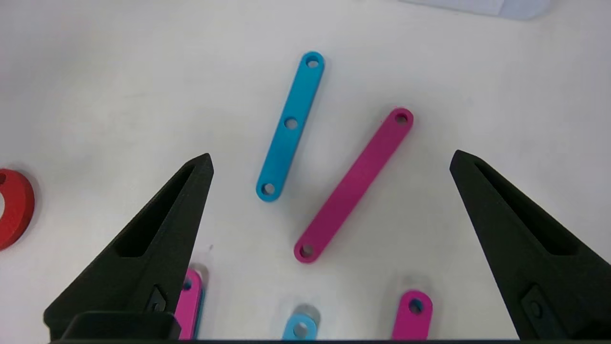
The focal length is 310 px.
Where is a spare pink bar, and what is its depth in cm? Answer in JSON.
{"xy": [354, 183], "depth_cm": 20.9}
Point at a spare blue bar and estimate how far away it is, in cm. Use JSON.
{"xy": [289, 125], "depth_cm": 23.0}
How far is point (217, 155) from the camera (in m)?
0.23
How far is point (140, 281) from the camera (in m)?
0.07
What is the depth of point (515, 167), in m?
0.21
